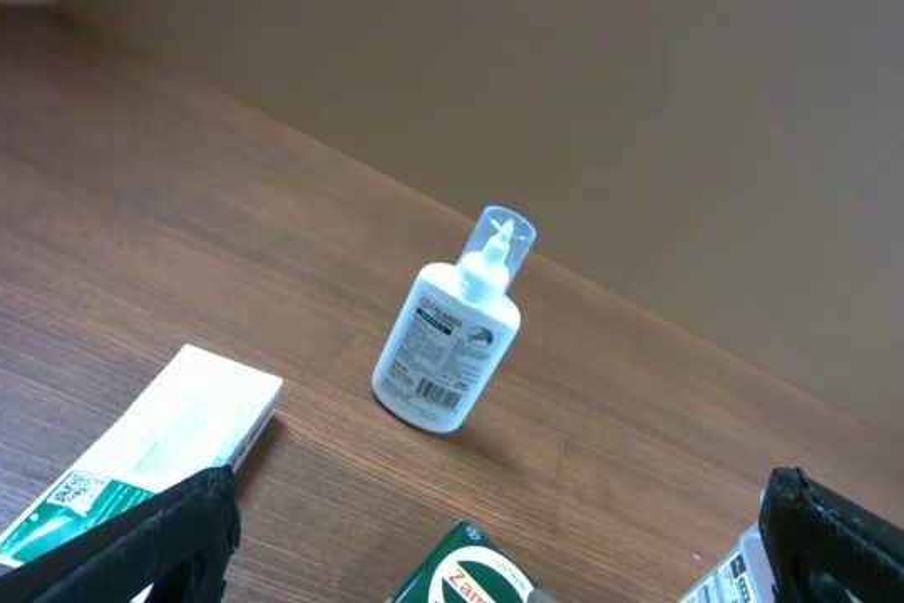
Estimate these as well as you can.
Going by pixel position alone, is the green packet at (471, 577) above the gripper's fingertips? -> No.
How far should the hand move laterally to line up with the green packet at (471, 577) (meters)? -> Looks like 0.014 meters left.
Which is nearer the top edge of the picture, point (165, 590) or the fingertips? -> The fingertips are nearer the top of the picture than point (165, 590).
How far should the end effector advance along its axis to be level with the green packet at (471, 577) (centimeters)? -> Looks like 9.0 centimeters.
